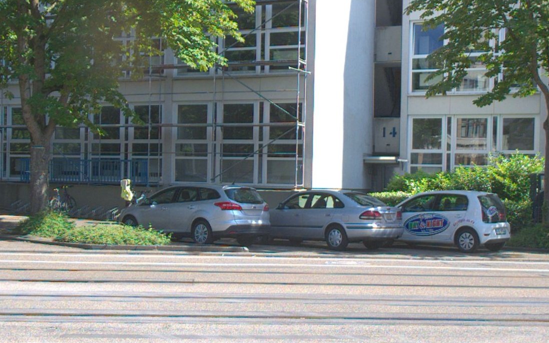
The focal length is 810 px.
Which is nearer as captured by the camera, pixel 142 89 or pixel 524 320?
pixel 524 320

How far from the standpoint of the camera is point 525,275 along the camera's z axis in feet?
47.9

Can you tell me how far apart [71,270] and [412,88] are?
76.4ft

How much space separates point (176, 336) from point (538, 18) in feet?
50.7

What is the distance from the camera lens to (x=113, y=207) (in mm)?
28630

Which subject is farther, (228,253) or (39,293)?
(228,253)

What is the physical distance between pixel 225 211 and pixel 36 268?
5934mm

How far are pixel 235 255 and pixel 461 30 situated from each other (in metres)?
9.05

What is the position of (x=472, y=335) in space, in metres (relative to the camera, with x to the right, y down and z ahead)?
(2.12, 1.67, 8.67)

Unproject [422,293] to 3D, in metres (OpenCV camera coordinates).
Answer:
(2.15, 1.68, 11.74)

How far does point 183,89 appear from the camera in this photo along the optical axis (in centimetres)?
2959

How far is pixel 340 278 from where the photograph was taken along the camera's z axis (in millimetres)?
13365

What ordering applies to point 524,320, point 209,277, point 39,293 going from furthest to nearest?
point 209,277, point 39,293, point 524,320

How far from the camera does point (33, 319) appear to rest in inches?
351

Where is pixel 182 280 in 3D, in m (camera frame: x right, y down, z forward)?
(-1.46, 1.64, 12.70)

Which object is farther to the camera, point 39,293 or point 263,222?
point 263,222

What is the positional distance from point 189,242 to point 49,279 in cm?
861

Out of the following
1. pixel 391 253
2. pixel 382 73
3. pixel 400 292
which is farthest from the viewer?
pixel 382 73

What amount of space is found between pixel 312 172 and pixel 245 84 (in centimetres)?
388

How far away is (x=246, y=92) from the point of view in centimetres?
2851

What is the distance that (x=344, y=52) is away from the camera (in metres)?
31.1

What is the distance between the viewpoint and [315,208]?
66.0 feet

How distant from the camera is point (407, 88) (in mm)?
33720
